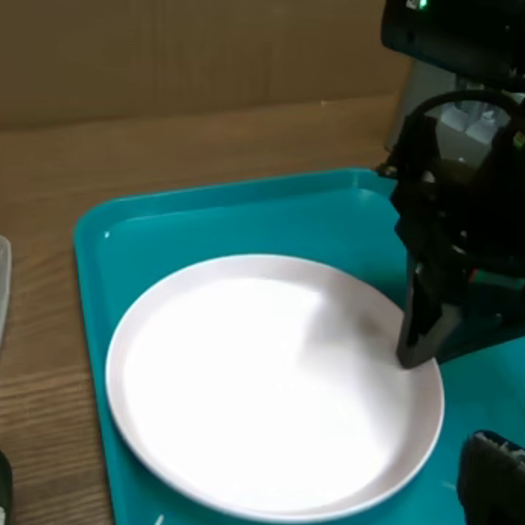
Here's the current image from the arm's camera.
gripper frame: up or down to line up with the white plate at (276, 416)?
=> down
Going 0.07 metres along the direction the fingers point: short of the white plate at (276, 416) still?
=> yes
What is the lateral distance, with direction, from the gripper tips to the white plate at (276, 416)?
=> right 2.8 centimetres
